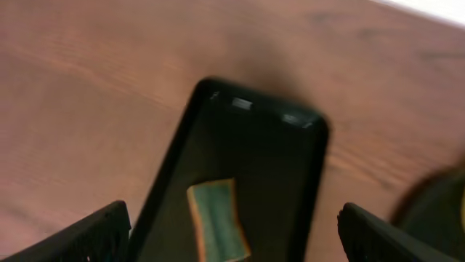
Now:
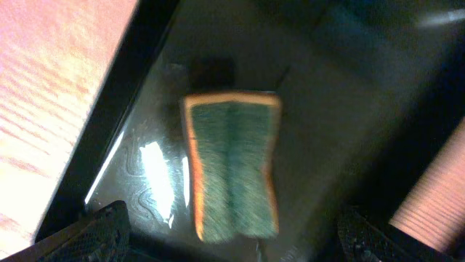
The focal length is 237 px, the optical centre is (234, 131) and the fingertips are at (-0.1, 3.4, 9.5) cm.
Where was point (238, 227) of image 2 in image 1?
[225, 253]
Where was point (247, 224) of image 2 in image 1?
[229, 250]
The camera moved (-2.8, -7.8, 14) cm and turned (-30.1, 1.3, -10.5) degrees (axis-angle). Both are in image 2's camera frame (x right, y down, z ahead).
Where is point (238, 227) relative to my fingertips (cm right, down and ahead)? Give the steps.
In image 1: (225, 253)
Lens distortion: small
With the camera's turn undone = (225, 253) rotated by (30.1, -1.3, 10.5) degrees = (212, 116)
Disparity in y = 116 − 227 = -111 px
Pixels from centre = 116 − 131 = -15 px
Depth = (focal length × move down − pixels from centre × move ahead) / disparity = (237 × (-7.8) − (-15) × 14) / (-111) = (-1848.6 − (-210)) / (-111) = -1638.6 / (-111) = 14.8 cm
Right of the camera = (x − centre x) × depth / focal length = (238 − 234) × 14.8 / 237 = 0.2 cm
Down from the camera = (y − centre y) × depth / focal length = (227 − 131) × 14.8 / 237 = 6.0 cm
Offset = (right, down, depth) − fingertips = (0.2, 6.0, 14.8) − (-0.1, 3.4, 9.5) = (0.3, 2.6, 5.3) cm
Is that point where the fingertips would close? no
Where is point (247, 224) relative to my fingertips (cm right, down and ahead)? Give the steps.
In image 1: (229, 250)
Lens distortion: small
With the camera's turn undone = (229, 250) rotated by (30.1, -1.3, 10.5) degrees = (216, 114)
Disparity in y = 114 − 224 = -110 px
Pixels from centre = 114 − 131 = -17 px
Depth = (focal length × move down − pixels from centre × move ahead) / disparity = (237 × (-7.8) − (-17) × 14) / (-110) = (-1848.6 − (-238)) / (-110) = -1610.6 / (-110) = 14.6 cm
Right of the camera = (x − centre x) × depth / focal length = (247 − 234) × 14.6 / 237 = 0.8 cm
Down from the camera = (y − centre y) × depth / focal length = (224 − 131) × 14.6 / 237 = 5.7 cm
Offset = (right, down, depth) − fingertips = (0.8, 5.7, 14.6) − (-0.1, 3.4, 9.5) = (0.9, 2.3, 5.1) cm
Is that point where the fingertips would close? no
